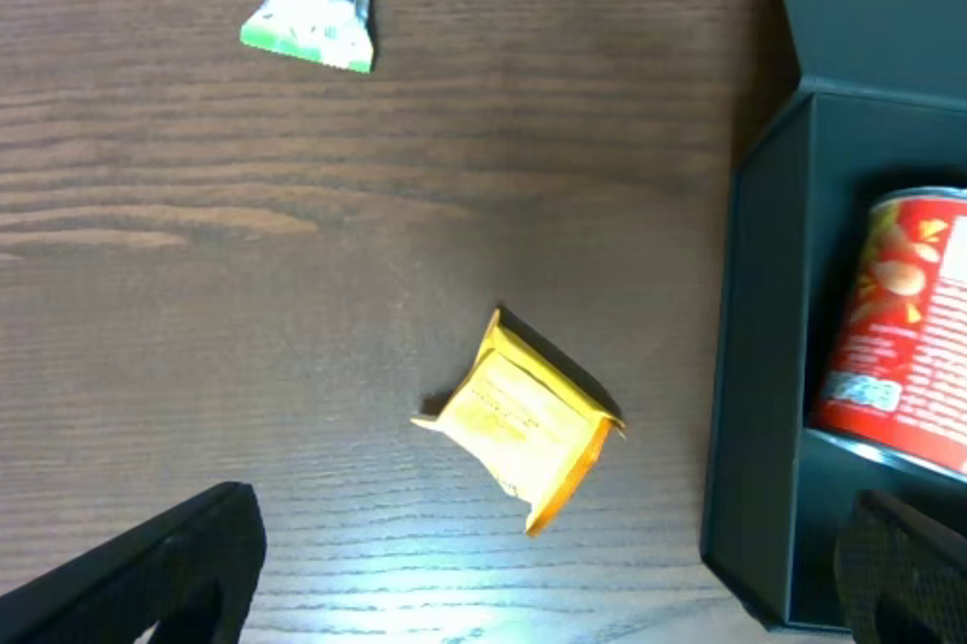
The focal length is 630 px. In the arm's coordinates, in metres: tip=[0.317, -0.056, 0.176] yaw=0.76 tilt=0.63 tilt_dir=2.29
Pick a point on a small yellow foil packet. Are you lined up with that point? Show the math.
Small yellow foil packet: at (517, 414)
Spot straight below the gripper: (528, 448)
Error right in the image ≈ -0.005 m
Error up in the image ≈ 0.013 m
Image right, in the arm's axes = (cos(yaw), sin(yaw)) = (cos(0.76), sin(0.76)) = (0.725, 0.689)
Image up, in the arm's axes = (-sin(yaw), cos(yaw)) = (-0.689, 0.725)
Move = error right * image right + error up * image up = -0.005 * (0.725, 0.689) + 0.013 * (-0.689, 0.725) = (-0.013, 0.006) m
Target = tip + move = (0.317, -0.056) + (-0.013, 0.006) = (0.304, -0.050) m
Distance to move = sqrt((-0.013)^2 + 0.006^2) = 0.014 m
Lined up (within 0.02 m)? 0.014 < 0.02, so yes
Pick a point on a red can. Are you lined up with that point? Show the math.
Red can: at (964, 248)
Spot straight below the gripper: (528, 448)
Error right in the image ≈ 0.156 m
Error up in the image ≈ 0.075 m
Image right, in the arm's axes = (cos(yaw), sin(yaw)) = (cos(0.76), sin(0.76)) = (0.725, 0.689)
Image up, in the arm's axes = (-sin(yaw), cos(yaw)) = (-0.689, 0.725)
Move = error right * image right + error up * image up = 0.156 * (0.725, 0.689) + 0.075 * (-0.689, 0.725) = (0.061, 0.162) m
Target = tip + move = (0.317, -0.056) + (0.061, 0.162) = (0.378, 0.106) m
Distance to move = sqrt(0.061^2 + 0.162^2) = 0.173 m
Lined up (within 0.02 m)? 0.173 >= 0.02, so no
